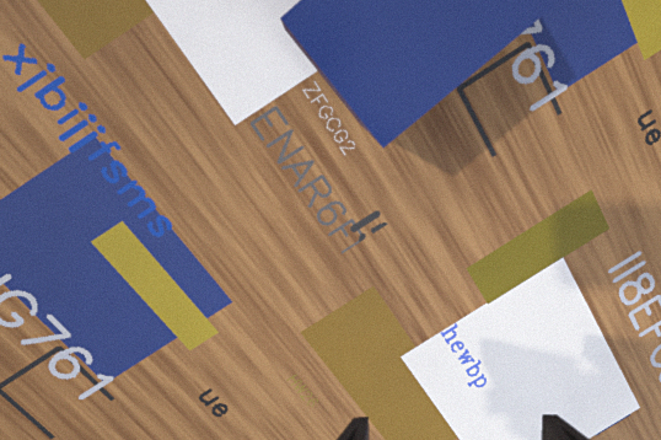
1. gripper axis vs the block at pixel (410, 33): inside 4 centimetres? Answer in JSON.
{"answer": false}
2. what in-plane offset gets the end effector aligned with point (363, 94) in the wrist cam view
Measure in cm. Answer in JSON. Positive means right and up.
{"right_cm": -2.0, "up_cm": 7.0}
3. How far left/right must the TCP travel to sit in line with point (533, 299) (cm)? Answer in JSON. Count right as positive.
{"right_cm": 4.2}
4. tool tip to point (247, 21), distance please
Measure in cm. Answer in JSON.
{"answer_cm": 13.7}
